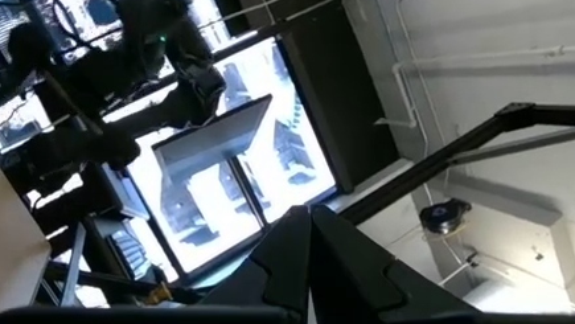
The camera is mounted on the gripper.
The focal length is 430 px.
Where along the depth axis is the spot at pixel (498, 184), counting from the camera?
338.3 cm
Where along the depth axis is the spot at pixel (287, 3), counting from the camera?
349.9 cm
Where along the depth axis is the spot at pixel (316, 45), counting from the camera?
362.3 cm
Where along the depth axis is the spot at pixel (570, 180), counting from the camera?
283.0 cm
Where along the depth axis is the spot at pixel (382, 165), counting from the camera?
405.2 cm
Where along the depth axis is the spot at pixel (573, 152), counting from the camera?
272.0 cm
